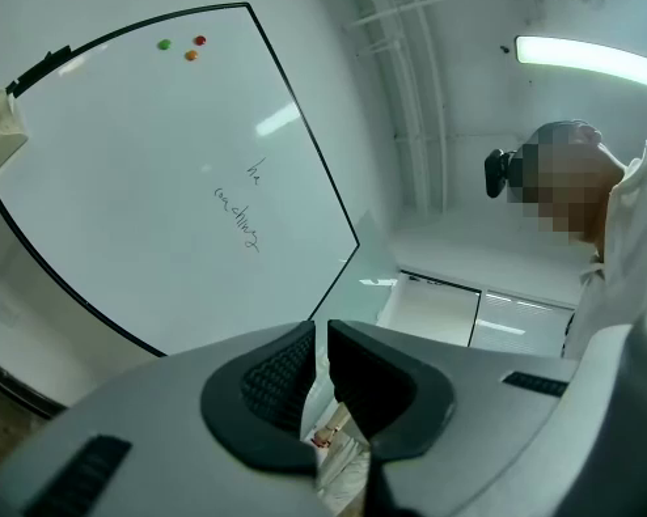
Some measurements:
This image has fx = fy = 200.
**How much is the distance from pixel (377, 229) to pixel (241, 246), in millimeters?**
Estimated: 1534 millimeters.

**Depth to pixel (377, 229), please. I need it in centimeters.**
188.1 centimeters or so.

